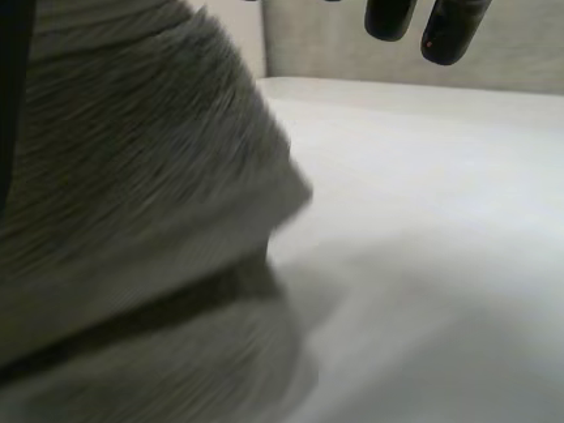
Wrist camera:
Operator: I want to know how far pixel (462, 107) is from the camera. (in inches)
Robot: About 22.4 inches.
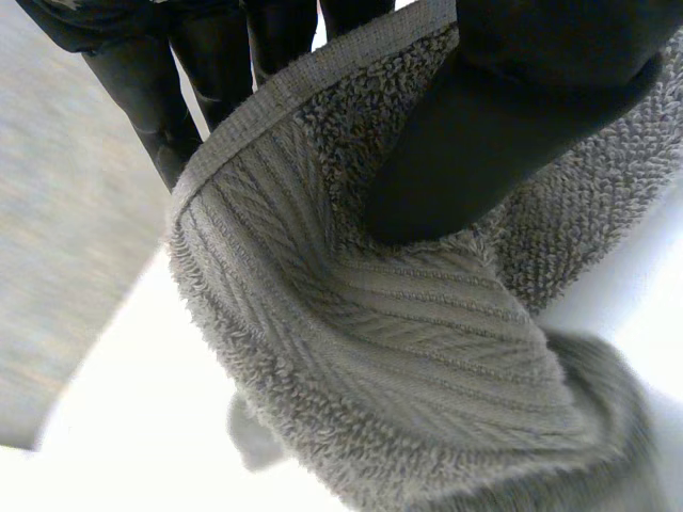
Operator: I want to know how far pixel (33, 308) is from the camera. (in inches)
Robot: About 20.9 inches.
